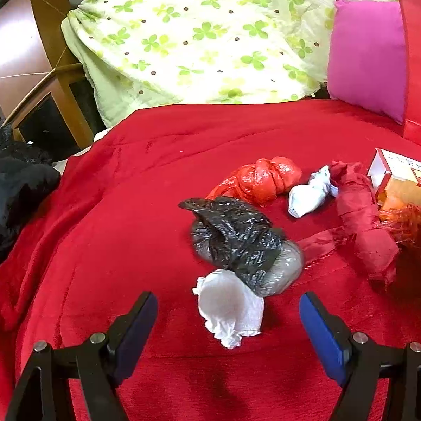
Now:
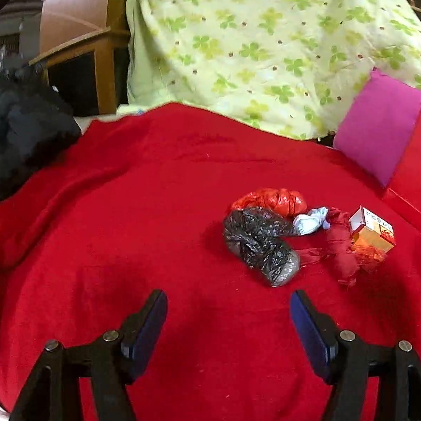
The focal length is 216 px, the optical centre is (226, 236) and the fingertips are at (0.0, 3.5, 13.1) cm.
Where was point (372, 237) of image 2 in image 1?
[407, 190]
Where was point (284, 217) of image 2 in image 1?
[273, 196]
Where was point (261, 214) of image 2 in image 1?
[237, 202]
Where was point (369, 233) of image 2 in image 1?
[401, 185]
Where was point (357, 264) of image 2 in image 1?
[394, 242]
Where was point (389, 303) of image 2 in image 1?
out of view
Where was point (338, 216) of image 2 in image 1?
[346, 172]
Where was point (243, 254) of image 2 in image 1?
[217, 257]
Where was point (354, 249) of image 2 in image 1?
[384, 219]
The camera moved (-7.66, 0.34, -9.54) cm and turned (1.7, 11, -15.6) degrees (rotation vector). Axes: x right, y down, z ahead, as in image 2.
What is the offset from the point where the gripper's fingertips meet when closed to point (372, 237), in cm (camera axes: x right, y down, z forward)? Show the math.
In image 1: (407, 190)
Lens distortion: too large to triangulate
Depth by eye: about 27.4 cm
Right of the camera: about 22.2 cm
Down from the camera: about 0.2 cm
Offset = (right, down, depth) - fingertips = (22.2, 0.2, 27.4) - (0.0, 3.5, 13.1) = (22.2, -3.3, 14.3) cm
Between the fingers? no
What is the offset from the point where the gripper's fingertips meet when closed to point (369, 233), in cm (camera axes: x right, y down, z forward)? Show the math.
In image 1: (401, 185)
Lens distortion: too large to triangulate
Depth by eye: about 27.3 cm
Right of the camera: about 21.5 cm
Down from the camera: about -0.4 cm
Offset = (right, down, depth) - fingertips = (21.5, -0.4, 27.3) - (0.0, 3.5, 13.1) = (21.5, -3.9, 14.2) cm
Between the fingers? no
